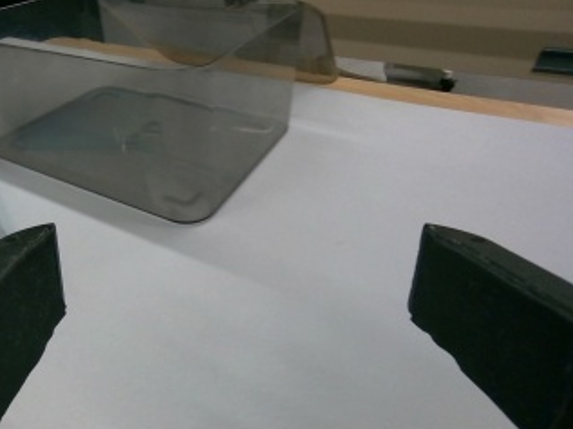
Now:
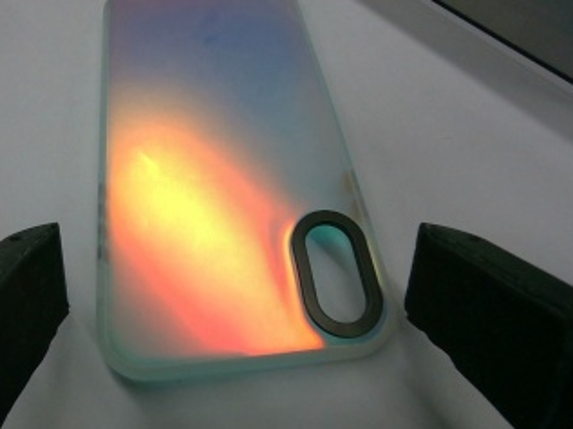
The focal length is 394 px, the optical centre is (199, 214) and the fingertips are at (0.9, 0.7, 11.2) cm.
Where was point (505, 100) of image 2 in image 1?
[125, 229]
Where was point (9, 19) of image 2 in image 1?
out of view
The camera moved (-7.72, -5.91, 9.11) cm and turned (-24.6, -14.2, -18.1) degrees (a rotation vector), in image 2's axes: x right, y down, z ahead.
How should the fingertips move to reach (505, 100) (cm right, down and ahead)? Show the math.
Match in image 1: (125, 229)
Lens distortion: small
Without the rotation = (125, 229) rotated by (24.6, 14.2, 18.1) degrees = (249, 44)
Disparity in x = 249 - 505 = -256 px
Pixels from centre = 249 - 199 = 50 px
Depth = (focal length × move right - pixels from centre × move ahead) / disparity = (394 × (-7.72) - 50 × 9.11) / (-256) = (-3041.68 - 455.5) / (-256) = -3497.18 / (-256) = 13.7 cm
Right of the camera = (x - centre x) × depth / focal length = (505 - 199) × 13.7 / 394 = 10.6 cm
Down from the camera = (y - centre y) × depth / focal length = (100 - 214) × 13.7 / 394 = -4.0 cm
Offset = (right, down, depth) - fingertips = (10.6, -4.0, 13.7) - (0.9, 0.7, 11.2) = (9.7, -4.7, 2.5) cm
Between the fingers? no
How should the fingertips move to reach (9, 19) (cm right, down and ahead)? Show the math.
Match in image 1: out of view, so can't triangulate
Estimated depth ≈ 16.5 cm
Right of the camera = (x - centre x) × depth / focal length = (9 - 199) × 16.5 / 394 = -8.0 cm
Down from the camera = (y - centre y) × depth / focal length = (19 - 214) × 16.5 / 394 = -8.2 cm
Offset = (right, down, depth) - fingertips = (-8.0, -8.2, 16.5) - (0.9, 0.7, 11.2) = (-8.9, -8.9, 5.3) cm
Between the fingers? no
